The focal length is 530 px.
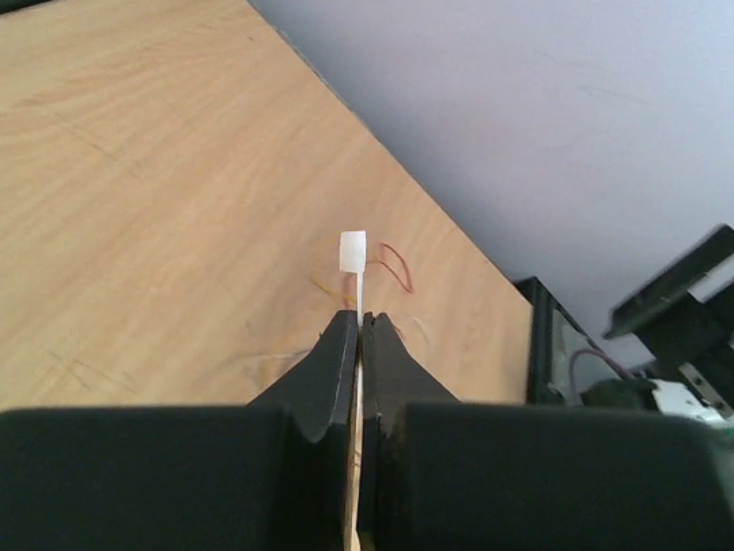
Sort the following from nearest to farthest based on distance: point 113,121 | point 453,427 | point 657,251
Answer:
point 453,427, point 113,121, point 657,251

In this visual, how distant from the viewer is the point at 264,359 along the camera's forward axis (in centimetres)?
46.1

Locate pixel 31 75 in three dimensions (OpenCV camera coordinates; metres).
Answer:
(-0.275, -0.164, 0.425)

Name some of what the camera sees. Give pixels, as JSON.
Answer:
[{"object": "zip tie", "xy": [355, 253]}]

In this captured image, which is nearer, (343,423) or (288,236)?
(343,423)

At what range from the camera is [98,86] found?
1.534ft

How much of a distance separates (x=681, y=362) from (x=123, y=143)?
48.2 cm

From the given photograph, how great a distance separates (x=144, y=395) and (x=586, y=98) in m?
0.664

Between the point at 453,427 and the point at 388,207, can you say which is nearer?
the point at 453,427

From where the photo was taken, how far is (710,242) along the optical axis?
0.372m

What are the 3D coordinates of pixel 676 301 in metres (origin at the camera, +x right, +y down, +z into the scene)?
(0.226, 0.019, 0.391)

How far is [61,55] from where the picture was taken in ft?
1.490

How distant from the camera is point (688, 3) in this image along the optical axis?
62.8cm

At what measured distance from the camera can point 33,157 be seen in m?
0.396

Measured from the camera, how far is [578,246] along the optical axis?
873mm

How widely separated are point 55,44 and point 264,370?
1.114 ft

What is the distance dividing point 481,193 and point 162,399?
24.49 inches

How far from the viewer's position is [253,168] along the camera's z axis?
1.844ft
